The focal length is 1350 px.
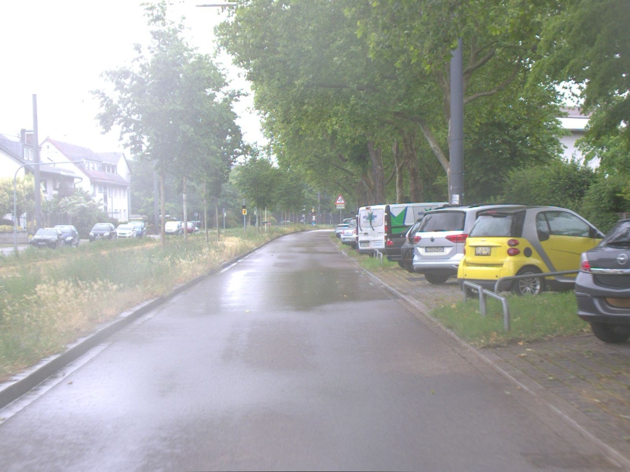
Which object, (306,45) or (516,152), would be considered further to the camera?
(516,152)

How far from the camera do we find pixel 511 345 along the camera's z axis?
14.7 metres

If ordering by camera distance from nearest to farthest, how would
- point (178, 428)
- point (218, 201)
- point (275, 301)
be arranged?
point (178, 428), point (275, 301), point (218, 201)

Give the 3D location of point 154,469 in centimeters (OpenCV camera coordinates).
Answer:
(-96, 138, 803)

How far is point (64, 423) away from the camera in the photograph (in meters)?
9.61

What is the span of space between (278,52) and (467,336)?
33.0m

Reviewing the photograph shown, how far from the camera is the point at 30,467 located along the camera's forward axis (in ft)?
26.3

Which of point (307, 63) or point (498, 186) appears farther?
point (498, 186)

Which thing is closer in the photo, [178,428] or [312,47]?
[178,428]

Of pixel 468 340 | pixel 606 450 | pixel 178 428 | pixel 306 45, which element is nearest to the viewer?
pixel 606 450

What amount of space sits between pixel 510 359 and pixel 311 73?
34.7 m

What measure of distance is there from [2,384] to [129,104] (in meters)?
22.7

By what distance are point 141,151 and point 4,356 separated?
21.3 meters

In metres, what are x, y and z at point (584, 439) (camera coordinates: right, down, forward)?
(1.81, 1.36, 9.09)

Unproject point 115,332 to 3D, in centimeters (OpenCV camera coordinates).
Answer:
(-245, 117, 1648)

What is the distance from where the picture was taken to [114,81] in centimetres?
3412

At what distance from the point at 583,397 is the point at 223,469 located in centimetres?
392

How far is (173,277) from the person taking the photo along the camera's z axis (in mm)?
27028

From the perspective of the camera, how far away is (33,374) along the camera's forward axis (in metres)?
11.9

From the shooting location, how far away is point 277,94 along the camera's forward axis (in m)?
57.8

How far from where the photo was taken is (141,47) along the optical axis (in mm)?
33932

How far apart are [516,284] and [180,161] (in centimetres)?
1409

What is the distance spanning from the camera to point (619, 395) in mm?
10687
